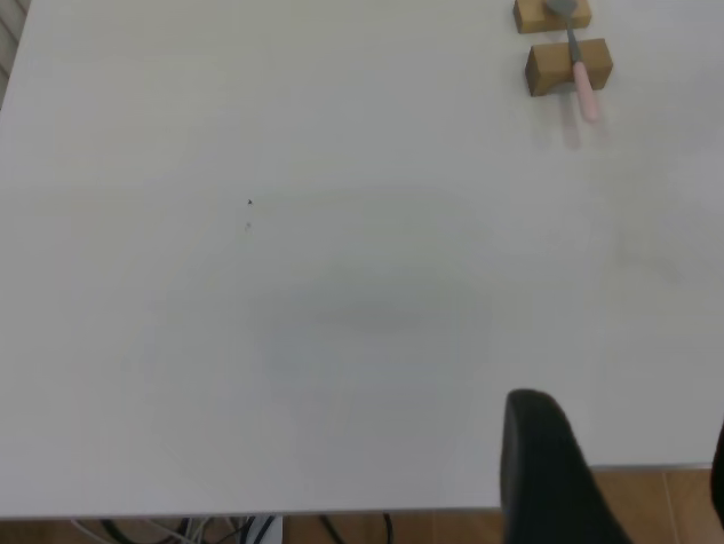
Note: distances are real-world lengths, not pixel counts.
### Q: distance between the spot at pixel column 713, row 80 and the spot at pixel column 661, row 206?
13.6 cm

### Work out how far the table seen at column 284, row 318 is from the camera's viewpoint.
49.9 cm

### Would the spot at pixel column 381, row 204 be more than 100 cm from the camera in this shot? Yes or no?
no

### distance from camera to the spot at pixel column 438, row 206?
53.6 cm

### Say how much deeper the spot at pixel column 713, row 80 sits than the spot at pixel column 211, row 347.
8.9 cm

